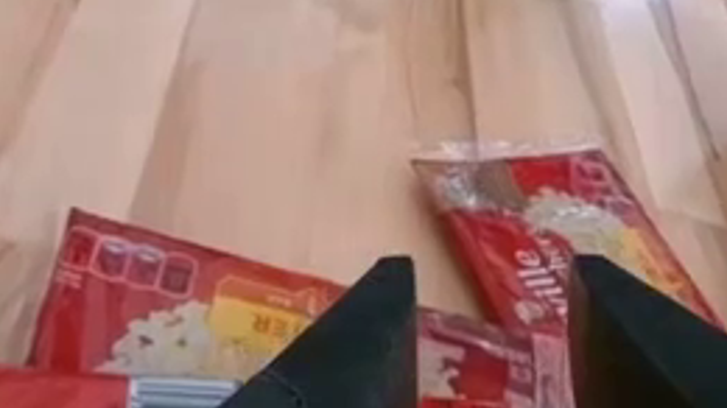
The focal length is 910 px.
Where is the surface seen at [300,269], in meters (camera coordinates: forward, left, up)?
(0.334, 0.022, -0.023)

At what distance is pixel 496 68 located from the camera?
1.532 feet

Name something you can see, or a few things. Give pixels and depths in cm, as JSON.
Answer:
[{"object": "bags", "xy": [185, 356], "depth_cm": 28.9}]

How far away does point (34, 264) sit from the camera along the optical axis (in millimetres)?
300

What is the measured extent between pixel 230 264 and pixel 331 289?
1.41 inches

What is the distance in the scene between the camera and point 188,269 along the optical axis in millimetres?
306

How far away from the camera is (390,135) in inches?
15.81

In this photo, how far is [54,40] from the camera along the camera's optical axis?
372mm

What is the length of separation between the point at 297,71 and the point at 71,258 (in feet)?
0.507

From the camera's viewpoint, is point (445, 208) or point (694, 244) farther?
point (694, 244)

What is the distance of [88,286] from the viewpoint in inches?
11.33

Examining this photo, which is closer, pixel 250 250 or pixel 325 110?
pixel 250 250

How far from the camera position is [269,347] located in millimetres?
296

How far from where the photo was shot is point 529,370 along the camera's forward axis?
33.0cm

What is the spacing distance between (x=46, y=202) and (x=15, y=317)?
0.154ft

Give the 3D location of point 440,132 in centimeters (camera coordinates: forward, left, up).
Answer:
(41.5, -3.6, 3.3)

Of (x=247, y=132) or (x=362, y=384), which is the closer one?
(x=362, y=384)

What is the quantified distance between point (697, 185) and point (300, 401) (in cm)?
42.4
